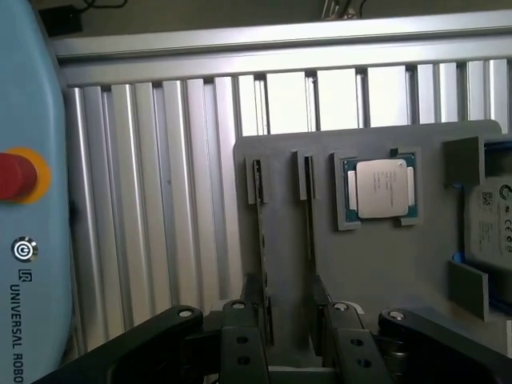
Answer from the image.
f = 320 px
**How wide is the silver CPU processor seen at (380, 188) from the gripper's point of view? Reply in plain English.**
It measures about 4.8 cm.

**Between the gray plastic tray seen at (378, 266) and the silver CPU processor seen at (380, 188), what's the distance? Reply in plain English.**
It comes to 6.3 cm.

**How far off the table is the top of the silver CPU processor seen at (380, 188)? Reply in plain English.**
It reaches 2.2 cm.

